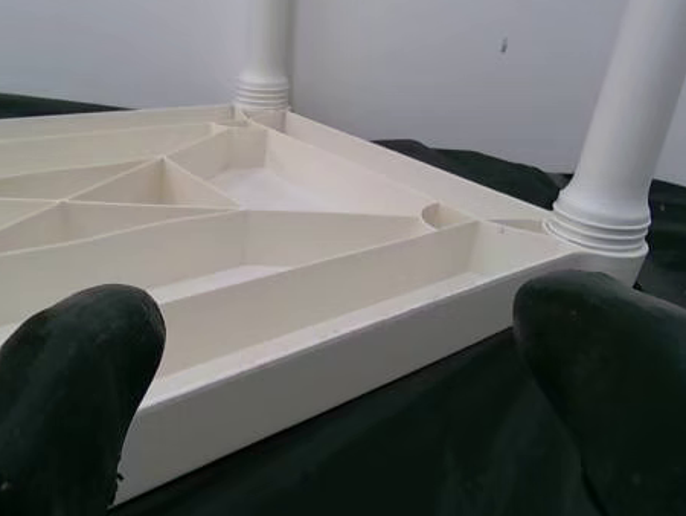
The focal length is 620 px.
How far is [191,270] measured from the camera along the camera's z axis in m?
0.300

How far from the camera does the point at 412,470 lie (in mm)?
207

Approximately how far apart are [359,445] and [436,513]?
3.5cm

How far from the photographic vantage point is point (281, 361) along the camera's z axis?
0.679 feet

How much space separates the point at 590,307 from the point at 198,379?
5.23 inches

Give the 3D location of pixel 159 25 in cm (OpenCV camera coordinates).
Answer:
(-16.2, -20.5, 52.6)

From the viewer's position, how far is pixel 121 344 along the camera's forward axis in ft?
0.265

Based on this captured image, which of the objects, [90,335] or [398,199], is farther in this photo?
[398,199]

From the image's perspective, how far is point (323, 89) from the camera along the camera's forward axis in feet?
1.728

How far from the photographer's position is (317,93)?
0.528 metres

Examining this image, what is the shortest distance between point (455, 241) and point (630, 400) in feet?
0.835

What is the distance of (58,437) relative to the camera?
0.209 ft

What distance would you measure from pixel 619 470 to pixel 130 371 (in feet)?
0.207

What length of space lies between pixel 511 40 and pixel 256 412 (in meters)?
0.400

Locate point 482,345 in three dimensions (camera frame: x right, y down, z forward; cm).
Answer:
(6.1, 3.8, 28.0)

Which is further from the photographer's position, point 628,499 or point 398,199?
point 398,199

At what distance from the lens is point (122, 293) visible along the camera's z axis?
0.295 ft

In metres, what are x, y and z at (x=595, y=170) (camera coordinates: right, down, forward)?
(0.132, -0.047, 0.338)

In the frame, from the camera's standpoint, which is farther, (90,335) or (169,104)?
(169,104)

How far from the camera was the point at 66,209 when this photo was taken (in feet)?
0.955

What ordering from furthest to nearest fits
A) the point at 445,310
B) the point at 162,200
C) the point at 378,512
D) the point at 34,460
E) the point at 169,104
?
the point at 169,104
the point at 162,200
the point at 445,310
the point at 378,512
the point at 34,460

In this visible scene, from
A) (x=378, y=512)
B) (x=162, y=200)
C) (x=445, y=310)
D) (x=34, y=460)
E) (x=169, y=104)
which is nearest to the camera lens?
(x=34, y=460)

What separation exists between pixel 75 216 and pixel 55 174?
0.075m
